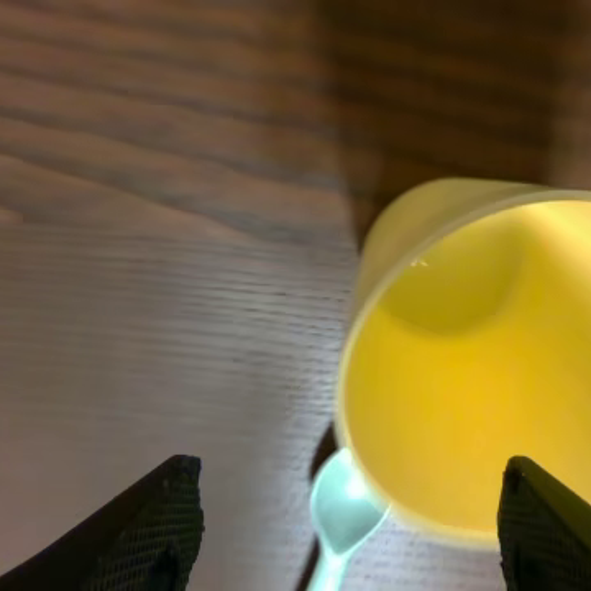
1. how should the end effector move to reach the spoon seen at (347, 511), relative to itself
That's 0.1 in right, 3.8 in down and 3.1 in forward.
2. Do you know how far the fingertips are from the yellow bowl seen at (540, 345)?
That's about 3.5 in.
